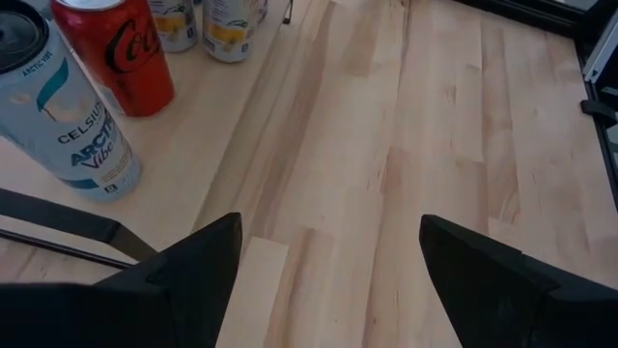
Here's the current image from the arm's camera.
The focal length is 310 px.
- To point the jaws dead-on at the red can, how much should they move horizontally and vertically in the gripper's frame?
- left 158 millimetres / up 80 millimetres
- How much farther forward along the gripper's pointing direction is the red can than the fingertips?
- 151 millimetres
